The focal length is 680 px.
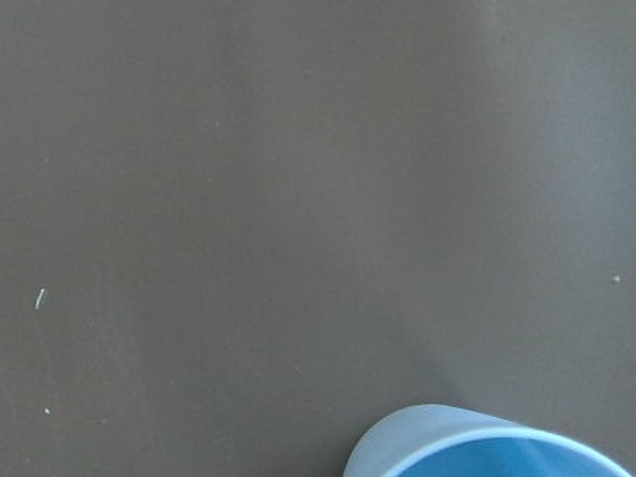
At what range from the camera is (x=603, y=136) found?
233 mm

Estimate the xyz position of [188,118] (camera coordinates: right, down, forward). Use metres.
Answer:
(-0.044, -0.041, 0.229)

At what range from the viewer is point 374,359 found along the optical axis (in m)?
0.23

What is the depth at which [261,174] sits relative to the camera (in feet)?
0.75

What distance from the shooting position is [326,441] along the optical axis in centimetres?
22.5

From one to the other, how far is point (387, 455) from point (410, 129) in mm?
105

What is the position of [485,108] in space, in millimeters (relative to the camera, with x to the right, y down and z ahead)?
(57, -44, 233)

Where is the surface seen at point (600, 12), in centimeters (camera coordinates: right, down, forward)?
(9.7, -7.8, 23.6)

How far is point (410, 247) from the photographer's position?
229 mm

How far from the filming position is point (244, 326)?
0.742ft

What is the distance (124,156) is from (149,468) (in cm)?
10.4

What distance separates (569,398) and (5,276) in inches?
7.53

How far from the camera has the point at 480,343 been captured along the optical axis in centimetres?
22.8

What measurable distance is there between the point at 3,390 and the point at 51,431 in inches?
0.83

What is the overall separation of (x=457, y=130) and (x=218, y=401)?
121 mm

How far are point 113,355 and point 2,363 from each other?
0.04m

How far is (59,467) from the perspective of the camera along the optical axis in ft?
0.73

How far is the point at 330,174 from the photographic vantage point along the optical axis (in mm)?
230
